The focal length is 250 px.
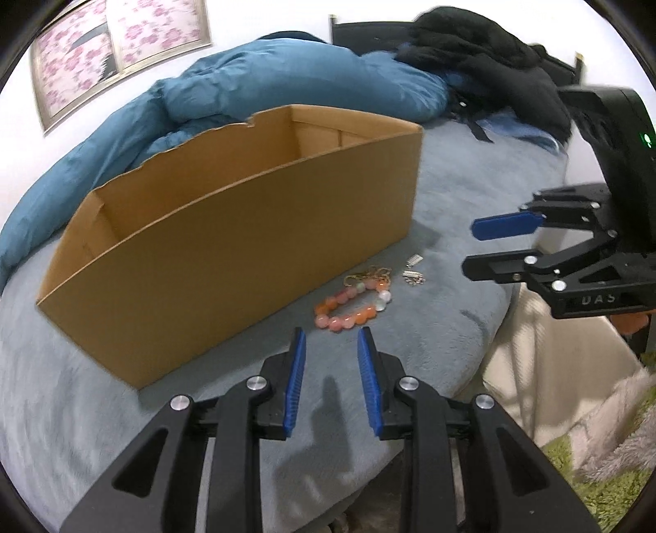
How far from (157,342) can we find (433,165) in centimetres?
43.6

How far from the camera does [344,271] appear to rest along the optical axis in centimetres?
21.4

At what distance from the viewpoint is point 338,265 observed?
8.00 inches

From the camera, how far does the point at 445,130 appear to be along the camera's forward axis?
513mm

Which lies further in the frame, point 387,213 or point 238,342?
point 387,213

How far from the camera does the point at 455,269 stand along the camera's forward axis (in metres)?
0.21

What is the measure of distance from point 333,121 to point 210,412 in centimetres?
28.0

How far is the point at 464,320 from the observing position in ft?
0.57

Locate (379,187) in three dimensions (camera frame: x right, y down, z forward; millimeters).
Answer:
(38, -65, 173)

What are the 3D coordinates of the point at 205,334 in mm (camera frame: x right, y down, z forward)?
(-85, 40, 157)

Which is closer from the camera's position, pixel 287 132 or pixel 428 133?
pixel 287 132

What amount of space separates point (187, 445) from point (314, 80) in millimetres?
538

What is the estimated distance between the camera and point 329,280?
209 mm

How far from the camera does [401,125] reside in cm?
17.8

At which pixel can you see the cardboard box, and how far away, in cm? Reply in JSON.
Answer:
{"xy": [230, 254], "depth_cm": 13.3}

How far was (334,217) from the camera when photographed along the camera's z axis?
16.5 centimetres

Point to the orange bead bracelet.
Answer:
(351, 302)

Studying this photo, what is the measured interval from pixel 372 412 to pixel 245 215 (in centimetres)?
10.8

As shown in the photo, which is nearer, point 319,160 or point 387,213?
point 319,160
